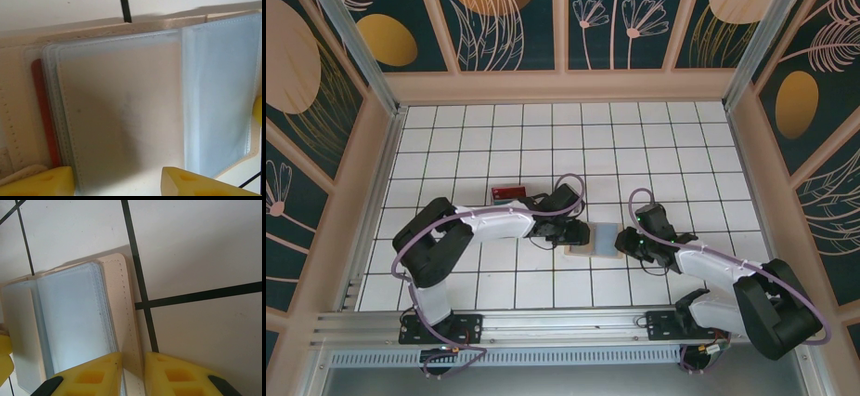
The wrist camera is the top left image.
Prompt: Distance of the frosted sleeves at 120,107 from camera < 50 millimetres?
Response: No.

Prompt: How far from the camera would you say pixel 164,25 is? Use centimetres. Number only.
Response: 10.2

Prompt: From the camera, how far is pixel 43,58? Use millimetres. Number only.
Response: 76

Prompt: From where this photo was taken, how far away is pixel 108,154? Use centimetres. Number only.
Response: 9.4

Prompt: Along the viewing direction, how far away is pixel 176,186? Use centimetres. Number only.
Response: 7.4

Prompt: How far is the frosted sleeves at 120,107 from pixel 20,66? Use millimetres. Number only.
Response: 42

